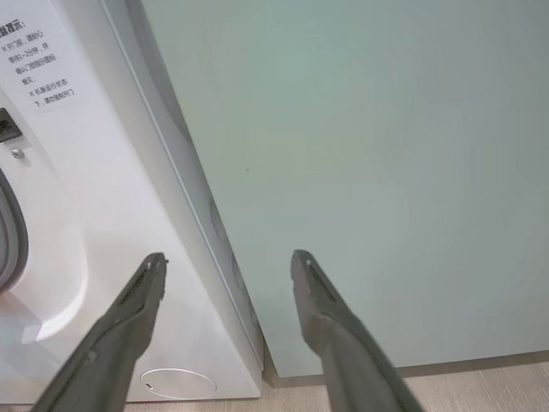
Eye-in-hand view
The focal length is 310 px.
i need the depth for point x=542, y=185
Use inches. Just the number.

10.2

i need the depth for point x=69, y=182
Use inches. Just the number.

8.4

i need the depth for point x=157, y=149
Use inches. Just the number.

8.9

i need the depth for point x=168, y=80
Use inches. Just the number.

7.4

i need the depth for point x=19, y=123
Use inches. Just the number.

7.9

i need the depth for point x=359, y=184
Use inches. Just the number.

9.6

